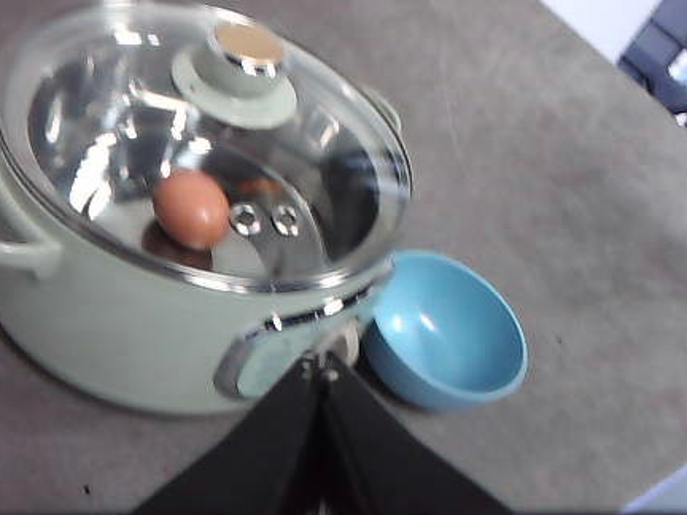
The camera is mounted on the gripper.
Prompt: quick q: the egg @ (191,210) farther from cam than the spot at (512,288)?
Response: nope

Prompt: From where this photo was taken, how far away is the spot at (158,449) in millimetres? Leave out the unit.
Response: 415

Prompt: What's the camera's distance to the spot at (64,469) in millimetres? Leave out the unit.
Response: 388

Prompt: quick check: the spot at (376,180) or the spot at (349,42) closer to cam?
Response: spot at (376,180)

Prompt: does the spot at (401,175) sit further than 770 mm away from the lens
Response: nope

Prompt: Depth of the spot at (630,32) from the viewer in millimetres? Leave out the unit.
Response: 1692

